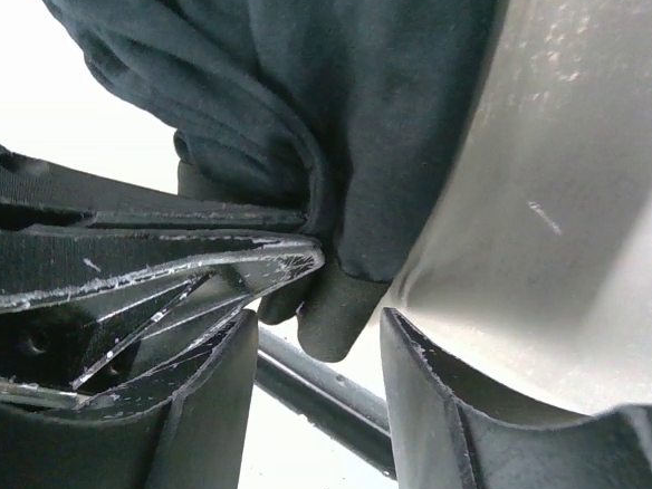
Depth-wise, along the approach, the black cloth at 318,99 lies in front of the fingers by 0.035 metres.
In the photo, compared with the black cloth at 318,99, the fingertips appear lower.
